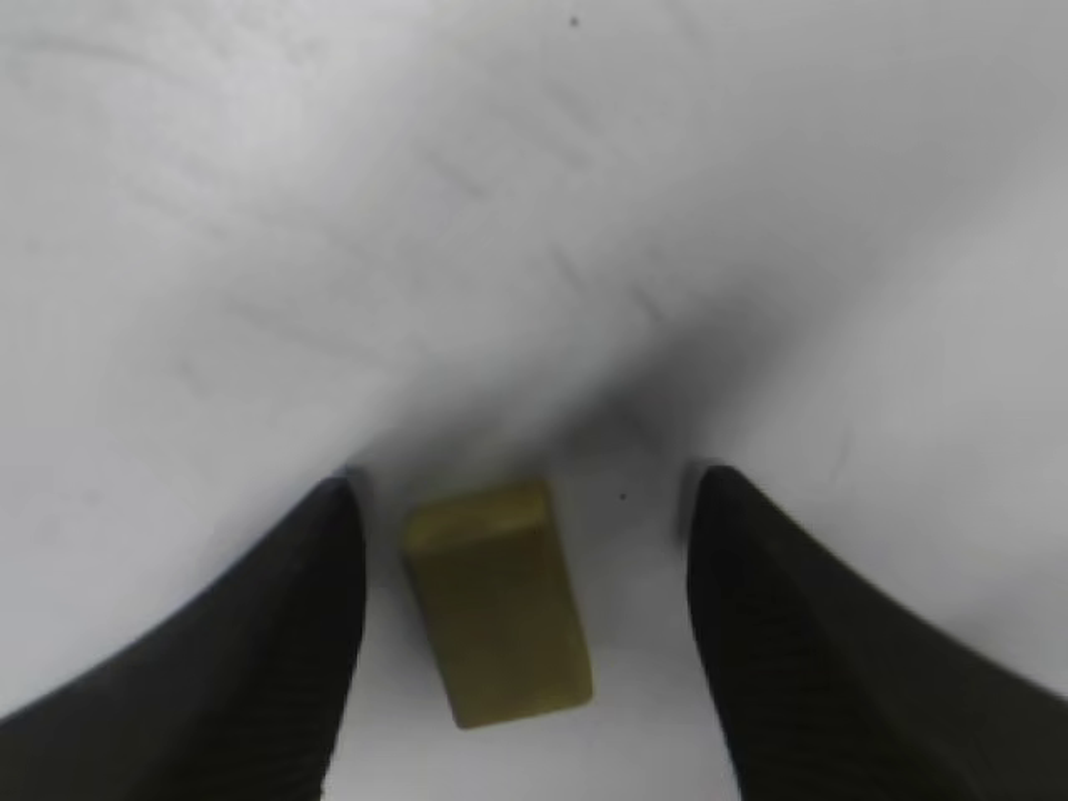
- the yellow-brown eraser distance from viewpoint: 11.6 cm
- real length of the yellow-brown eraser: 3.5 cm
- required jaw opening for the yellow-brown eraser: 2.2 cm
